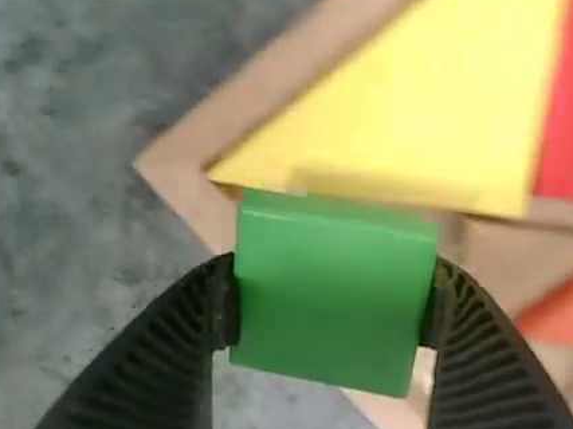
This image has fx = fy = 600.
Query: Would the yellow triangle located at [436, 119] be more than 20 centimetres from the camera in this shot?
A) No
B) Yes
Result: A) No
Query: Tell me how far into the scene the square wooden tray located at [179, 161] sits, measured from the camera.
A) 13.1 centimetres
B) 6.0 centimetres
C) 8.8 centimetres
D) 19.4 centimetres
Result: A) 13.1 centimetres
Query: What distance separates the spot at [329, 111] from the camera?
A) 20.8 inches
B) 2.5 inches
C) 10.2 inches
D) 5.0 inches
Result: D) 5.0 inches
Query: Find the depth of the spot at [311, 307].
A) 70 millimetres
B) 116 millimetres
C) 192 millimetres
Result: B) 116 millimetres
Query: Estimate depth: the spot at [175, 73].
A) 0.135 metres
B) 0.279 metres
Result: A) 0.135 metres
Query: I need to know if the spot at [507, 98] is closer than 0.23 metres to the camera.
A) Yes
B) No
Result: A) Yes
